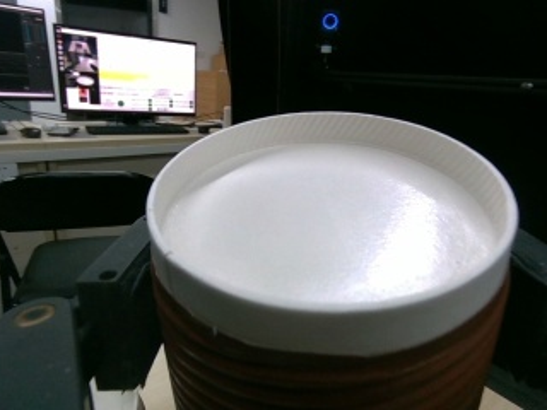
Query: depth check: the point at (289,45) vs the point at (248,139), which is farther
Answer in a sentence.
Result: Measured from the camera, the farther of the point at (289,45) and the point at (248,139) is the point at (289,45).
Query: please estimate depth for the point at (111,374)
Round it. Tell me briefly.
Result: The depth of the point at (111,374) is 7 cm.
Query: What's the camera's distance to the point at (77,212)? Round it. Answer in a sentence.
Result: From where the picture was taken, the point at (77,212) is about 95 cm away.
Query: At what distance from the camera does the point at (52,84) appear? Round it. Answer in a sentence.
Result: The point at (52,84) lies at roughly 163 cm from the camera.
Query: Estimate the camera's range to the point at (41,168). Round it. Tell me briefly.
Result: The scene depth at the point at (41,168) is 135 cm.
